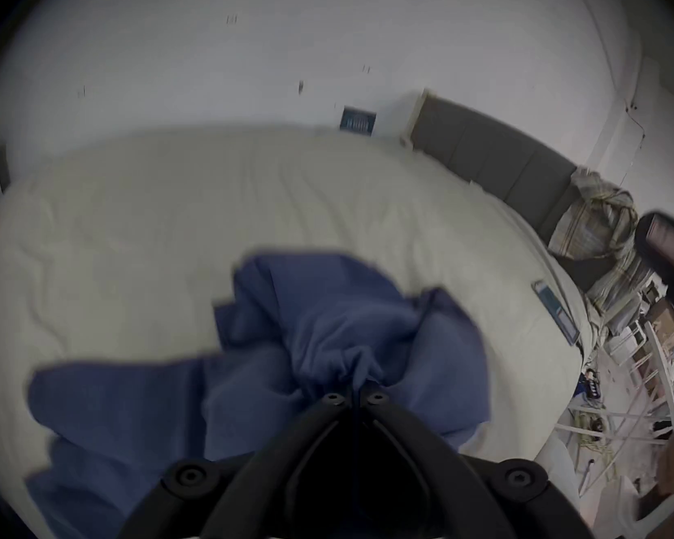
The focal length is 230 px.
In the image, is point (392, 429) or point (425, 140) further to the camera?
point (425, 140)

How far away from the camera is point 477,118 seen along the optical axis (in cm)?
65.8

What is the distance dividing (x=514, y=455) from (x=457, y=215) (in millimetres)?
480

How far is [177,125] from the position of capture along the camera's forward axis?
644 mm

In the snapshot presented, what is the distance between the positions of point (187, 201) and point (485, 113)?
171.1 centimetres

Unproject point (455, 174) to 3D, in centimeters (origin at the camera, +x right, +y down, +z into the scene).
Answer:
(46.8, -38.9, 80.3)

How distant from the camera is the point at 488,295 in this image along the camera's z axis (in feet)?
1.014

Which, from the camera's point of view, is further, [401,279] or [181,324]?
[401,279]

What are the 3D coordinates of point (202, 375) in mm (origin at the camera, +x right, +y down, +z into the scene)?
(-102, 77, 143)

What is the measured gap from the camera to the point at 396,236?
0.346m

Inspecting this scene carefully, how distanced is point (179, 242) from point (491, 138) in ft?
3.112

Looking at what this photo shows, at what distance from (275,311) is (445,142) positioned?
1.000 metres

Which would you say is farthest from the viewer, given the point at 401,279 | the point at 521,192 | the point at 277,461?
the point at 521,192

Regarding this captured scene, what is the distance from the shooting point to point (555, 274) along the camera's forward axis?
415 mm

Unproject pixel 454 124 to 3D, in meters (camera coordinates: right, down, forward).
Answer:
(0.473, -0.612, 0.763)

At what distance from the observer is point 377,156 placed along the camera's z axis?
0.670 m

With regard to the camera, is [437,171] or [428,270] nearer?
[428,270]

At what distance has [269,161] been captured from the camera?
456 millimetres

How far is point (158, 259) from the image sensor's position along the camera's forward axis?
0.697 ft

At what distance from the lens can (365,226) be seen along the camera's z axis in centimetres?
34.6

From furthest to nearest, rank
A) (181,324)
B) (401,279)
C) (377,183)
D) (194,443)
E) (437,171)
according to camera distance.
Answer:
(437,171), (377,183), (401,279), (181,324), (194,443)

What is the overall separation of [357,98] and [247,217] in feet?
3.104

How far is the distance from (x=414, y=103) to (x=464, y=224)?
0.929m
